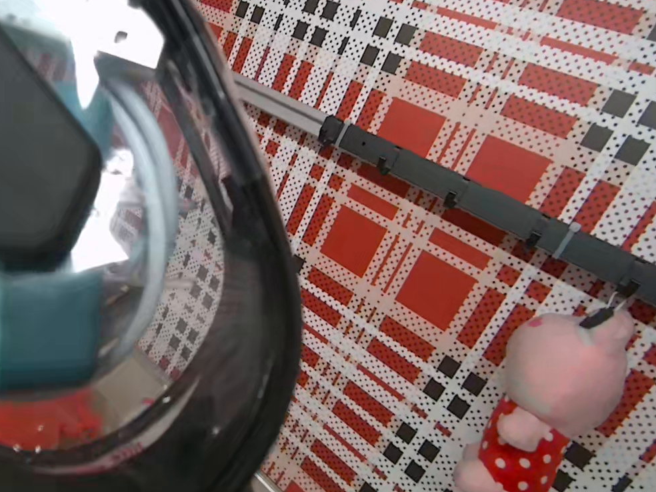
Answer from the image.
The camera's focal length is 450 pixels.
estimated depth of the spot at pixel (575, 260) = 51.3 centimetres
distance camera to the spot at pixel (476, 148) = 57.4 centimetres
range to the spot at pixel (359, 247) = 63.0 centimetres
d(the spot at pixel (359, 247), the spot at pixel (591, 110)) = 27.0 centimetres
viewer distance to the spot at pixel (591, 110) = 53.8 centimetres
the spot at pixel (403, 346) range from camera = 62.0 centimetres
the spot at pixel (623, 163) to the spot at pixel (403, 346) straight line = 28.6 centimetres
